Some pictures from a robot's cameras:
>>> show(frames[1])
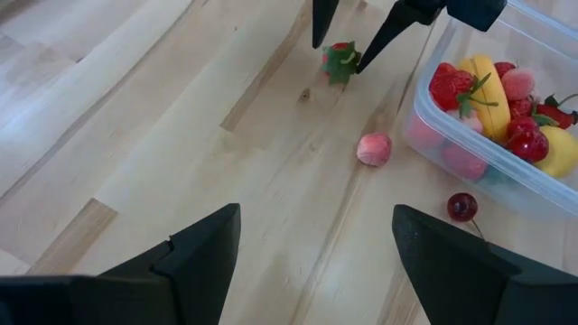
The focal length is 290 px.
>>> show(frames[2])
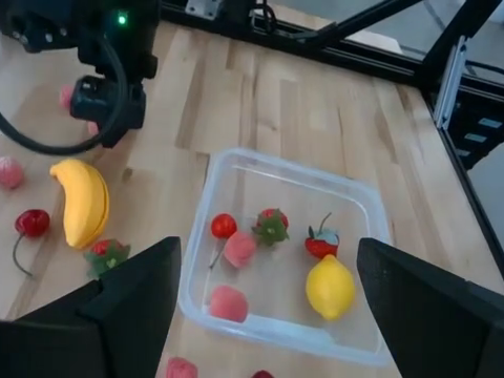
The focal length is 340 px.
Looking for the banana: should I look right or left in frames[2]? Left
